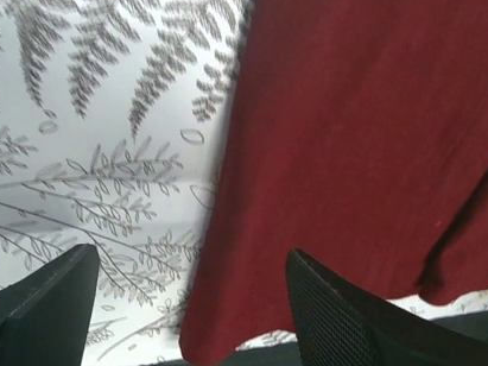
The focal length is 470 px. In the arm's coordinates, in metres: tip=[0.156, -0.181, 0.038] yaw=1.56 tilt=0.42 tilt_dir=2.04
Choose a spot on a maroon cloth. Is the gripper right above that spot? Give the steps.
Maroon cloth: pixel (405, 140)
Going straight down, the gripper lands at: (161, 206)
Error right in the picture ≈ 0.101 m
Error up in the picture ≈ 0.008 m
Picture right, in the arm's axes = (cos(yaw), sin(yaw)) = (cos(1.56), sin(1.56)) = (0.011, 1.000)
Picture up, in the arm's axes = (-sin(yaw), cos(yaw)) = (-1.000, 0.011)
Move = error right × picture right + error up × picture up = 0.101 × (0.011, 1.000) + 0.008 × (-1.000, 0.011) = (-0.007, 0.101) m
New position = tip + move = (0.156, -0.181) + (-0.007, 0.101) = (0.149, -0.080) m
Length of the move = √((-0.007)² + 0.101²) = 0.101 m
Lined up (within 0.02 m)? 0.101 ≥ 0.02, so no
